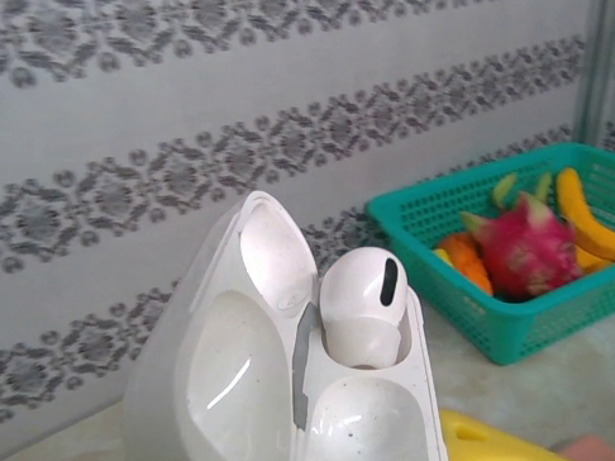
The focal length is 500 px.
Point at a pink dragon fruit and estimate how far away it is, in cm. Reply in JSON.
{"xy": [527, 246], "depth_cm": 52.6}
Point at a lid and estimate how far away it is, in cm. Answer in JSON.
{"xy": [215, 422], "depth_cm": 5.2}
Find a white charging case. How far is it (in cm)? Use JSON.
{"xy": [252, 429], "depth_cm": 5.7}
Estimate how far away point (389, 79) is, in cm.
55.2
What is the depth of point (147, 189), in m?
0.441
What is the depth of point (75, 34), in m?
0.365
